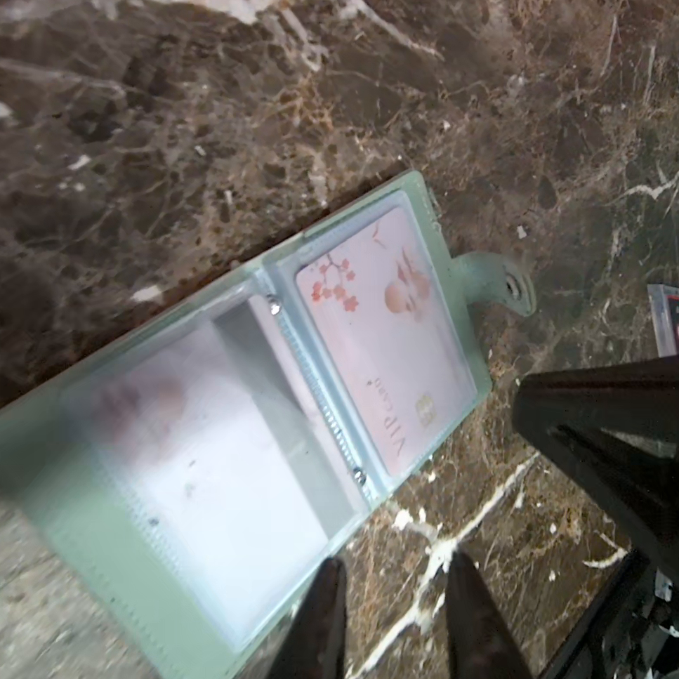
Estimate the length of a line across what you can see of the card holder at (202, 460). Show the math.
Actual size ≈ 15.9 cm
Edges: (81, 575), (453, 258)
Apparent size = √((453 - 81)² + (575 - 258)²) = 489 px
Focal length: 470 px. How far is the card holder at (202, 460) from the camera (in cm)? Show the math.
Depth = focal length · actual size / apparent size = 470 · 15.9 / 489 = 15.3 cm
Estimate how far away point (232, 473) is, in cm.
14.5
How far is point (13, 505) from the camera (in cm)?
12.1
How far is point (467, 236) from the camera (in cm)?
22.1
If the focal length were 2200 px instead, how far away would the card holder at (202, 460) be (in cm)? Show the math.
Depth = focal length · actual size / apparent size = 2200 · 15.9 / 489 = 71.5 cm
